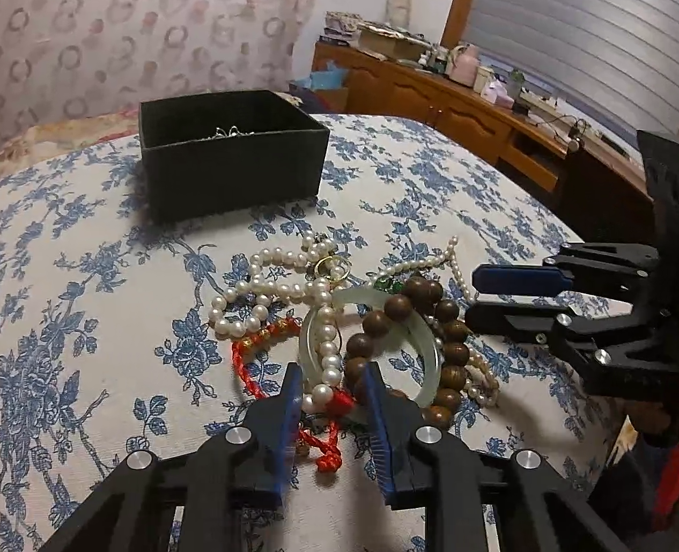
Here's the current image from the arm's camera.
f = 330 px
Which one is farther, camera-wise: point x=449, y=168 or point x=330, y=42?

Point x=330, y=42

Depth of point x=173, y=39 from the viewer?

Approximately 137 cm

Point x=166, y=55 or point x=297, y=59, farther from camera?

Point x=297, y=59

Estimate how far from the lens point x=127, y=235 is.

Approximately 19 cm

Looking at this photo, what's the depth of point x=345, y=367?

Approximately 14 cm

